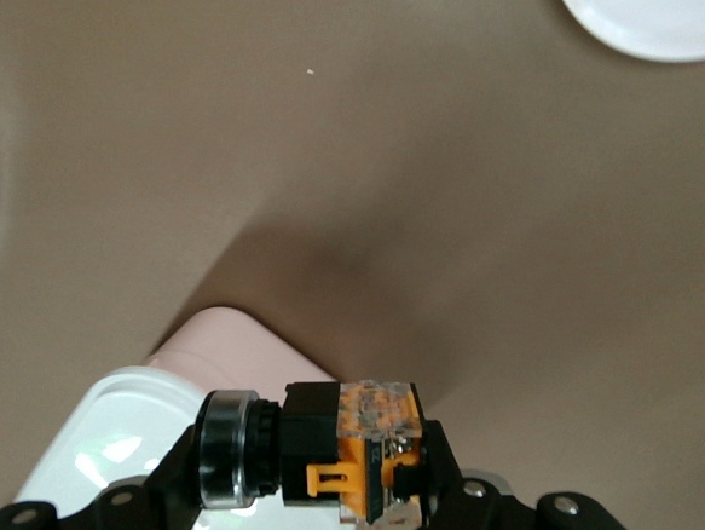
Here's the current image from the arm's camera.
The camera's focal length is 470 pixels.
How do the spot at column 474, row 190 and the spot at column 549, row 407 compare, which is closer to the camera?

The spot at column 474, row 190

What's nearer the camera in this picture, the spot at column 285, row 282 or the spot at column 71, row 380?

The spot at column 285, row 282

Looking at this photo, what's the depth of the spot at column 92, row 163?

Roughly 424 mm

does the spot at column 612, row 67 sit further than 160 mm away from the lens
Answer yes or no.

Yes

